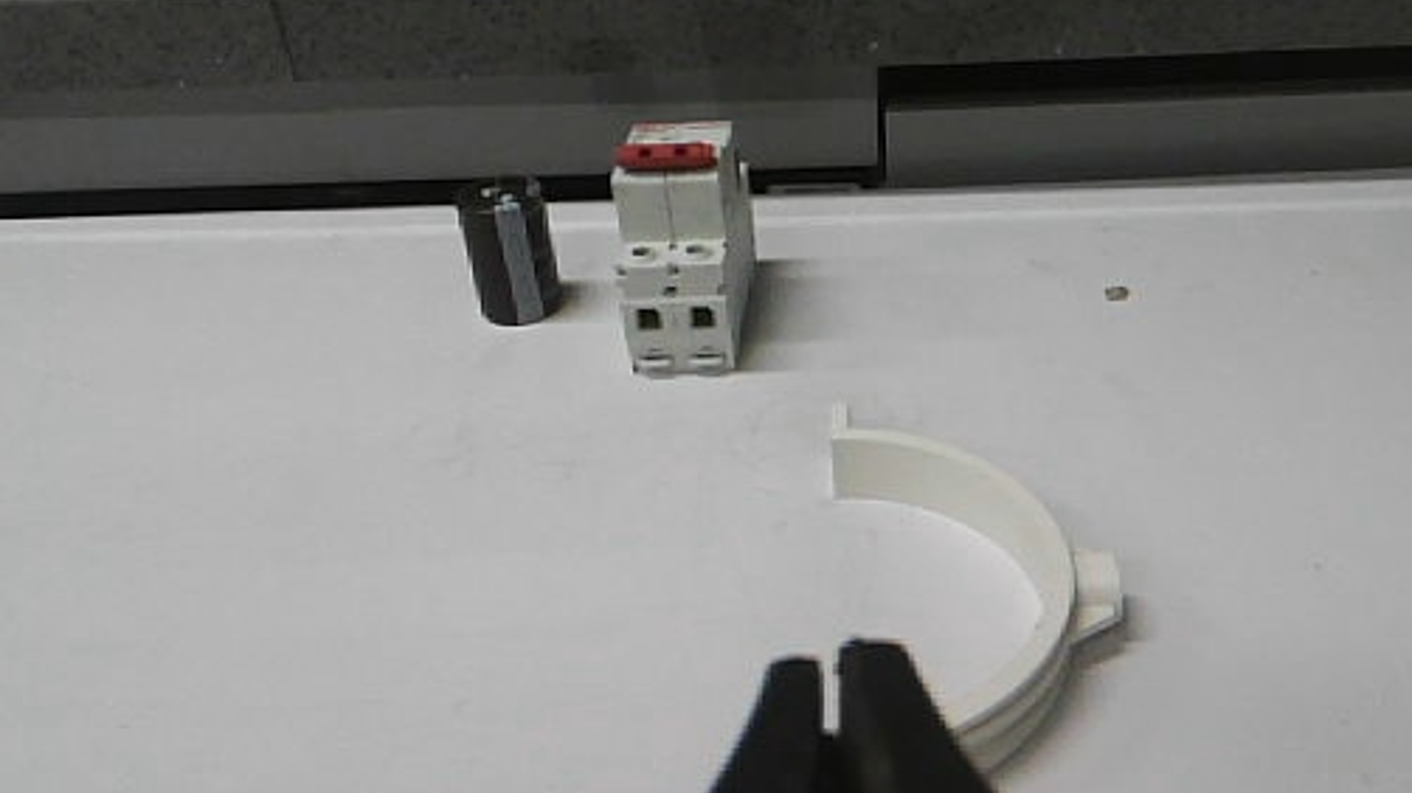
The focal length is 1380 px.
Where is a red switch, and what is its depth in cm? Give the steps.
Position in the image: (682, 260)
Edges: (678, 124), (692, 376)
Apparent span = sqrt((692 - 678)^2 + (376 - 124)^2) = 252 px
True span: about 8.3 cm
Distance = focal length * true span / apparent span = 1380 * 8.3 / 252 = 45.5 cm
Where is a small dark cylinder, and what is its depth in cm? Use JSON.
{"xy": [510, 251], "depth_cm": 47.9}
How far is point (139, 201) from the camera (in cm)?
60.0
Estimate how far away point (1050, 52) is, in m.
0.52
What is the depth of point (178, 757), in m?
0.33
